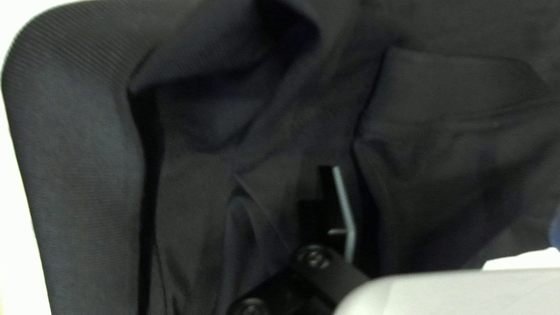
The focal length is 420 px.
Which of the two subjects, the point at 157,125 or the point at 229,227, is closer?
the point at 157,125

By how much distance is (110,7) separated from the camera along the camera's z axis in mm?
124

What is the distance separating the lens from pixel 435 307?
0.070 m

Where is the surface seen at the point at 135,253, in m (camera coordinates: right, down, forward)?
(-0.053, 0.035, 0.153)

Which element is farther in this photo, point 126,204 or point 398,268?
point 398,268

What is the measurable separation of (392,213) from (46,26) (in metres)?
0.170

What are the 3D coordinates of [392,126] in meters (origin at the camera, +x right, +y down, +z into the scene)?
(0.055, -0.015, 0.206)

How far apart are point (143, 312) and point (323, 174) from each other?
10.4 centimetres

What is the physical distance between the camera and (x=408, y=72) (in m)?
0.201

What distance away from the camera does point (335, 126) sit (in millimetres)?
197

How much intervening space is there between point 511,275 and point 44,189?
13.1 cm

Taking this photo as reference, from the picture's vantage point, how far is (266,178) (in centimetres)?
18.7

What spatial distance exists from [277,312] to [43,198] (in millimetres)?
89

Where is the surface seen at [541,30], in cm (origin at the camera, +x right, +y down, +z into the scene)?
(13.5, -6.5, 22.1)

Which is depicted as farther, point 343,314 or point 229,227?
point 229,227

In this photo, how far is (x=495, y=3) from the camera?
205 millimetres

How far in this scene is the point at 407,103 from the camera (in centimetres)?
20.6

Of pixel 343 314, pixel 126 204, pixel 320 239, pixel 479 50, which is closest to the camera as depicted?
pixel 343 314

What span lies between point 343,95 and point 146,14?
98 millimetres

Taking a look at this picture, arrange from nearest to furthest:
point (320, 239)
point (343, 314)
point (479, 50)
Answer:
point (343, 314) < point (320, 239) < point (479, 50)

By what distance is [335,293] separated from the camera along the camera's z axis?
9.1 centimetres

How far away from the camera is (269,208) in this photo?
0.612 feet

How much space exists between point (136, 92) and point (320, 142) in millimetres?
95
